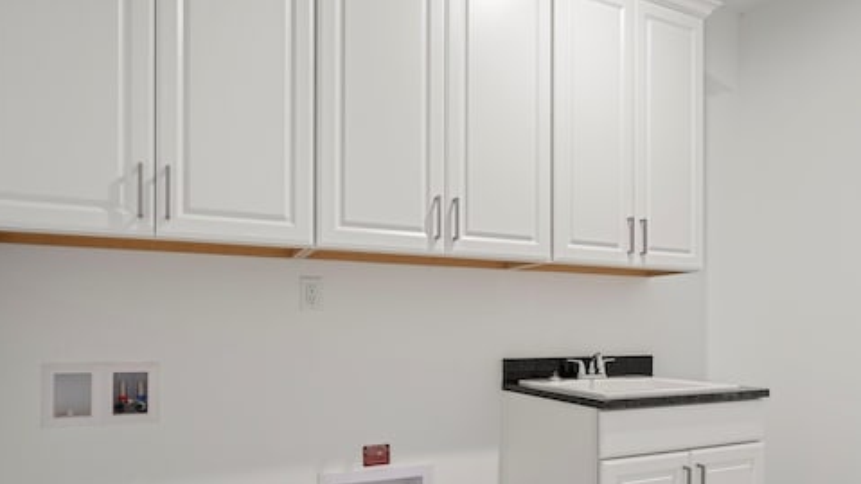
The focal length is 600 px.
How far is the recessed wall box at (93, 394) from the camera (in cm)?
186.2
